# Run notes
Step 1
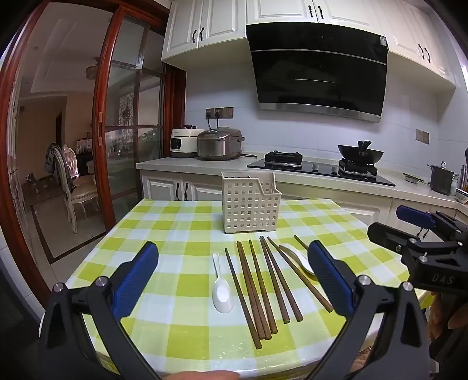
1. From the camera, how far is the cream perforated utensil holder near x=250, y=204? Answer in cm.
About 44.7 cm
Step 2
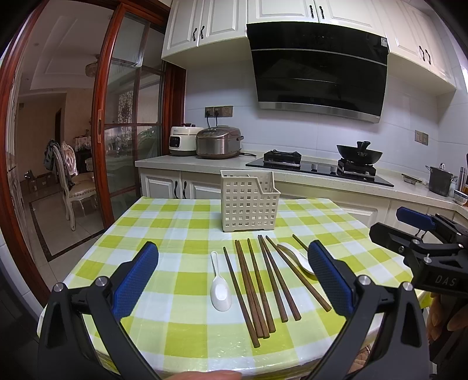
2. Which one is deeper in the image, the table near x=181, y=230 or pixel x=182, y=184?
Pixel x=182, y=184
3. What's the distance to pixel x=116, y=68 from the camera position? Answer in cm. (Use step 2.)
About 85.5 cm
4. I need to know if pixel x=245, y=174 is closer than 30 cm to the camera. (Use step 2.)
No
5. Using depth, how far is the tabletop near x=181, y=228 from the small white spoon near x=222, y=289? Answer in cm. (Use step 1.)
About 26.4 cm
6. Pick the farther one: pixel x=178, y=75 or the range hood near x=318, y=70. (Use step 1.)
Pixel x=178, y=75
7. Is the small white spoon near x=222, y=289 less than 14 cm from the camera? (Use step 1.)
No
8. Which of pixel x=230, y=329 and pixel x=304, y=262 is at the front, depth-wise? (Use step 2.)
Pixel x=230, y=329
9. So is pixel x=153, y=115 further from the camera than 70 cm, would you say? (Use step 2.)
Yes
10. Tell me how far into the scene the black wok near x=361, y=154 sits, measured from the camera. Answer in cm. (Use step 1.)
About 76.1 cm
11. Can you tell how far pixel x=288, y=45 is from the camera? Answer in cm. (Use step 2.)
About 78.4 cm
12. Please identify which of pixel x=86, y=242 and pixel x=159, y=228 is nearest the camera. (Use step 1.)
Pixel x=159, y=228
